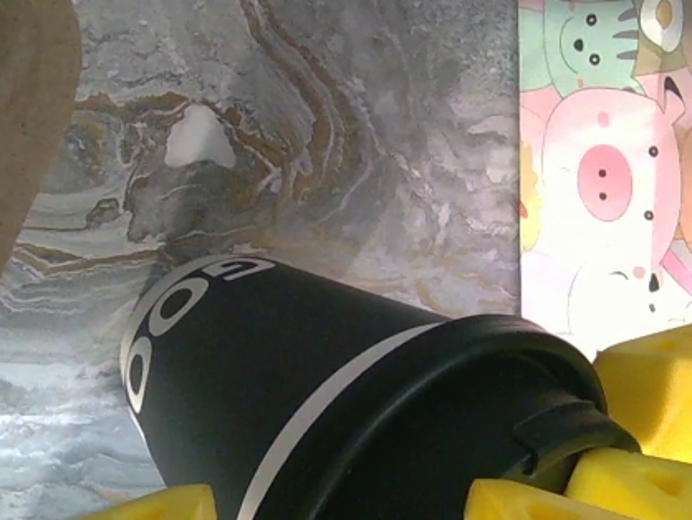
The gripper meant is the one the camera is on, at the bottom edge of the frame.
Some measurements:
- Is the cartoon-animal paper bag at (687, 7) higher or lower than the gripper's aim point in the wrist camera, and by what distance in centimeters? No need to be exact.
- 6 cm up
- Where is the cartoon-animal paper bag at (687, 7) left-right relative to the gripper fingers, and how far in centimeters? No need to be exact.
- 10 cm to the right
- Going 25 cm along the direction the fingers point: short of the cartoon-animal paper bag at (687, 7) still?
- nope
